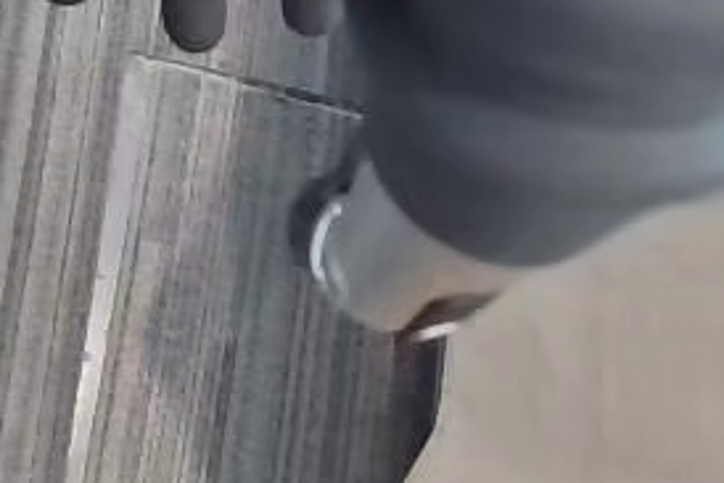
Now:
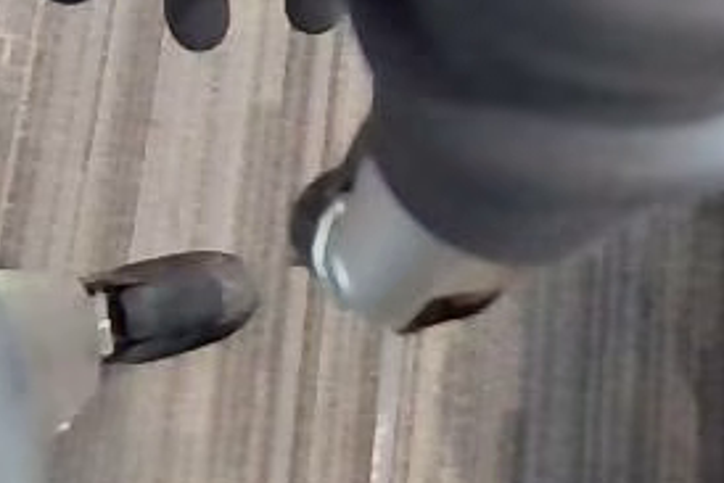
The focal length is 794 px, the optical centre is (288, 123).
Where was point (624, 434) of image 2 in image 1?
[329, 359]
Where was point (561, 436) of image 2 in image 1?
[268, 363]
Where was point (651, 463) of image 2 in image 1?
[352, 384]
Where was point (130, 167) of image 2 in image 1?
out of view
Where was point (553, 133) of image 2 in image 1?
on the gripper
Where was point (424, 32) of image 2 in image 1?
on the gripper
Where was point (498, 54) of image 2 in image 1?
on the gripper
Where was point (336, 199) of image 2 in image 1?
on the gripper
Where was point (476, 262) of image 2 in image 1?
on the gripper
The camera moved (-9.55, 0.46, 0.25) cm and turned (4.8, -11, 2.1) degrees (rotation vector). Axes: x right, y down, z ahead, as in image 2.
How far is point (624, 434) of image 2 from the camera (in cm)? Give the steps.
Match in image 1: (329, 359)
Lens distortion: small
Corrected for the turn = (329, 359) rotated by (-4.8, 11, -2.1) degrees = (500, 437)
Shift in x = 500 − 624 = -124 px
Pixels from centre = 500 − 288 = 212 px
Depth = (focal length × move right − pixels from centre × move ahead) ÷ shift = (794 × (-9.55) − 212 × 0.25) ÷ (-124) = (-7582.7 − 53) ÷ (-124) = -7635.7 ÷ (-124) = 61.6 cm
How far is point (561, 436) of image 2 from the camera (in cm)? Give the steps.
Match in image 1: (268, 363)
Lens distortion: small
Corrected for the turn = (268, 363) rotated by (-4.8, 11, -2.1) degrees = (434, 440)
Shift in x = 434 − 561 = -127 px
Pixels from centre = 434 − 288 = 146 px
Depth = (focal length × move right − pixels from centre × move ahead) ÷ shift = (794 × (-9.55) − 146 × 0.25) ÷ (-127) = (-7582.7 − 36.5) ÷ (-127) = -7619.2 ÷ (-127) = 60.0 cm
